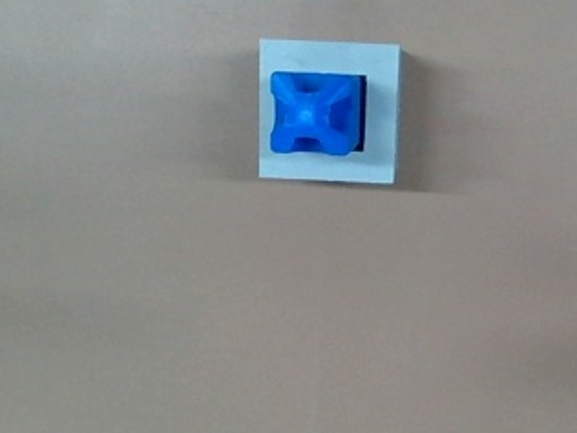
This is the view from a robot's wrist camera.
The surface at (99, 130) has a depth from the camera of 581 millimeters.
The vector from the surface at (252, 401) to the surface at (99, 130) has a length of 252 millimeters.
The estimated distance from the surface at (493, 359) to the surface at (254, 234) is 219 millimeters.
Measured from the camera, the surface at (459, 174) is 535 millimeters away.
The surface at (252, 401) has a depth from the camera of 603 millimeters.
